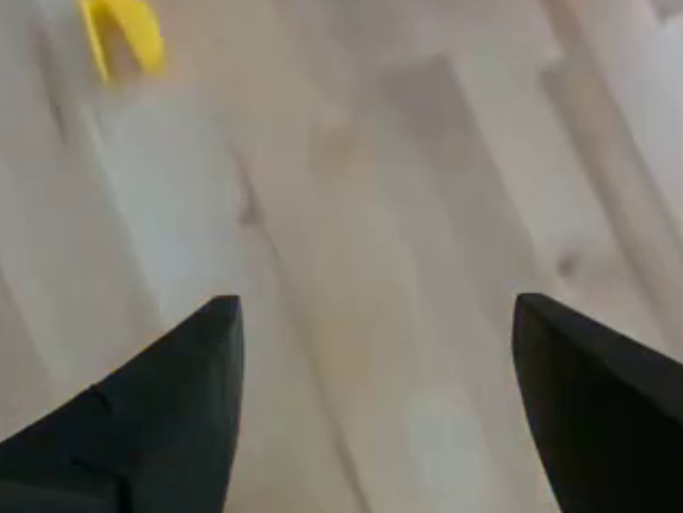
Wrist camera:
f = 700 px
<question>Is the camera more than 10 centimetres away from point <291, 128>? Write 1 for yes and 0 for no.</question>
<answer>1</answer>
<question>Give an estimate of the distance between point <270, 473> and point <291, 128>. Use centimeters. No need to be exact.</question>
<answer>12 centimetres</answer>
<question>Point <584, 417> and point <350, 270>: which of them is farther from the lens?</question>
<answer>point <350, 270></answer>
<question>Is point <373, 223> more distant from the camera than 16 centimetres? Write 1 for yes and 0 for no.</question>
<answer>1</answer>
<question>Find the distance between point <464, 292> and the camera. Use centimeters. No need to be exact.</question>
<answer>26 centimetres</answer>
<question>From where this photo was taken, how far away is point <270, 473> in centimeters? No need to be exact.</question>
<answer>25 centimetres</answer>
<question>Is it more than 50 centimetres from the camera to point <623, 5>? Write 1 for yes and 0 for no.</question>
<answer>0</answer>
